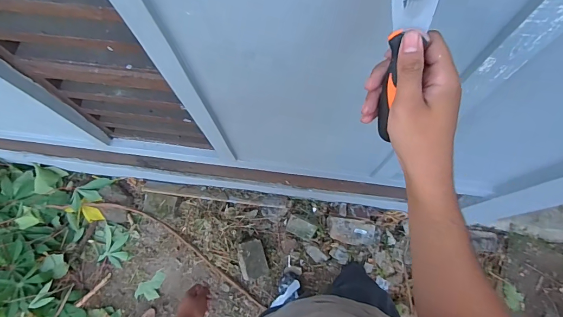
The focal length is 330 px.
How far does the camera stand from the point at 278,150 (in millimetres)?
1033

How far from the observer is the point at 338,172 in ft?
3.532

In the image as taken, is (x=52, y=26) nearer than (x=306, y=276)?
Yes

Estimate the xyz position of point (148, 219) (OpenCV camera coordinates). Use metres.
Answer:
(-0.629, 0.289, 1.585)

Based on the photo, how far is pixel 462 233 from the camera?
1.149 ft

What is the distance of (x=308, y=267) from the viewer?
153.9 cm

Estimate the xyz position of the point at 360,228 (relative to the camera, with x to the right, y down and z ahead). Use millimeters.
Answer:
(350, 309, 1472)

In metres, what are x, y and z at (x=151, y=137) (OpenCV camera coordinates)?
(-0.424, -0.068, 1.087)

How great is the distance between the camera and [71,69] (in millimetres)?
716

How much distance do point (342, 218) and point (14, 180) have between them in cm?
153.5

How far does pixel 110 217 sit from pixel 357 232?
114.4 cm

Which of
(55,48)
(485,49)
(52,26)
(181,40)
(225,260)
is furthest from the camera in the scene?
(225,260)

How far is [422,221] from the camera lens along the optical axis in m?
0.357

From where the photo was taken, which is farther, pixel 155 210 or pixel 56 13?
pixel 155 210

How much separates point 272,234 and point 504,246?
3.493 ft

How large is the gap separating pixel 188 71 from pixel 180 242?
1170 millimetres

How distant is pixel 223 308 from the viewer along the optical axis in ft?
4.965

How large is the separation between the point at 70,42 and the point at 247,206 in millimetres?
1015

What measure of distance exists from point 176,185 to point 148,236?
285mm

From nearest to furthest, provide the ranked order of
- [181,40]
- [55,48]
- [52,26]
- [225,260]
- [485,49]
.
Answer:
[485,49], [181,40], [52,26], [55,48], [225,260]

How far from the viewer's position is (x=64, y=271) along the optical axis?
5.078 feet

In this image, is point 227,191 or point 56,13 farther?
point 227,191

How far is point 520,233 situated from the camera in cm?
154.0
